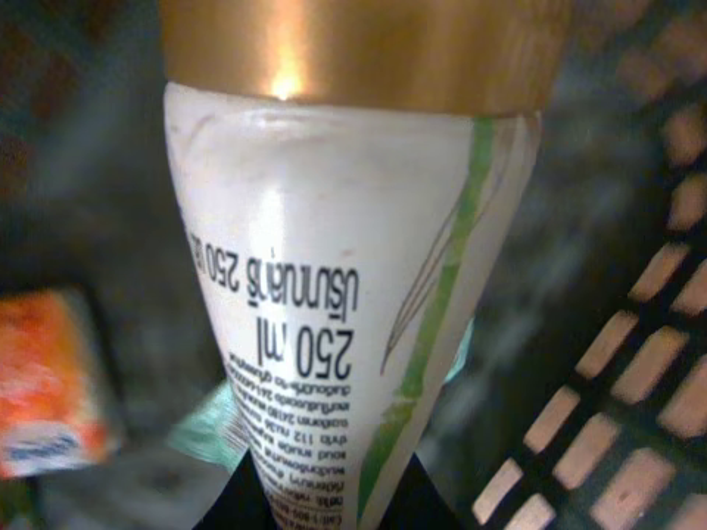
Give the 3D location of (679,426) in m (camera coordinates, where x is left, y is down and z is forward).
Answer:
(-0.095, 0.047, 0.142)

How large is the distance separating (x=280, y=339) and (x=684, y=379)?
5.72 inches

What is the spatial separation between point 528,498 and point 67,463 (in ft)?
0.607

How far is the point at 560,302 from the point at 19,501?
0.832 ft

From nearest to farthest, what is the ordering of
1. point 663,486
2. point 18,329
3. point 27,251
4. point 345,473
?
point 345,473 < point 663,486 < point 18,329 < point 27,251

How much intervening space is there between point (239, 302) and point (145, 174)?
0.560 ft

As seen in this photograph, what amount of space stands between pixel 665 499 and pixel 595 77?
5.94 inches

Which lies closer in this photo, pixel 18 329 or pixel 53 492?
pixel 18 329

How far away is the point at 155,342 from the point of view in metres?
0.213

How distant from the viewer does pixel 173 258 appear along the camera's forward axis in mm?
209

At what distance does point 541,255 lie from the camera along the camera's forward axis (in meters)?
0.207

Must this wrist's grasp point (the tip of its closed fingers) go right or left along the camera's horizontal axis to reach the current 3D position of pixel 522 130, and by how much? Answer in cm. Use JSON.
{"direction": "right", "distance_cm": 2.5}

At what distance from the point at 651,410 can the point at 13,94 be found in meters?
0.240

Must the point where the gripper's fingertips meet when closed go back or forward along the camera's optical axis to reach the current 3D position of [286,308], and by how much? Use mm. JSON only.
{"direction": "back", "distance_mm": 38}

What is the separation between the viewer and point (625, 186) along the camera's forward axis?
20.2 cm

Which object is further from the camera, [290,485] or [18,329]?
[18,329]

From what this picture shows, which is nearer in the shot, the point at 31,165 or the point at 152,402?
the point at 31,165

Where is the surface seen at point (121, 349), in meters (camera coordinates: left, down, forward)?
(0.106, 0.039, 0.213)

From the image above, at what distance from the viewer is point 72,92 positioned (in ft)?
0.612

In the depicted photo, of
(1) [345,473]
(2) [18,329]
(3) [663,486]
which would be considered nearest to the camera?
(1) [345,473]

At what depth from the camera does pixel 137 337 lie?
0.697 ft

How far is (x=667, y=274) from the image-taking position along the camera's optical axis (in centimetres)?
17.8

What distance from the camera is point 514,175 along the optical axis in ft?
0.202

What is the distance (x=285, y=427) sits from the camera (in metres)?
0.063

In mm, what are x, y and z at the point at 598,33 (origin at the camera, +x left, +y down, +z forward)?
(-87, -83, 173)

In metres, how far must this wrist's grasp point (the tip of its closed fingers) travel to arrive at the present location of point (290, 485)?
0.030

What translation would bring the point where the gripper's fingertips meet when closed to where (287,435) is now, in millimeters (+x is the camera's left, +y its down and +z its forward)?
(4, -11, -32)
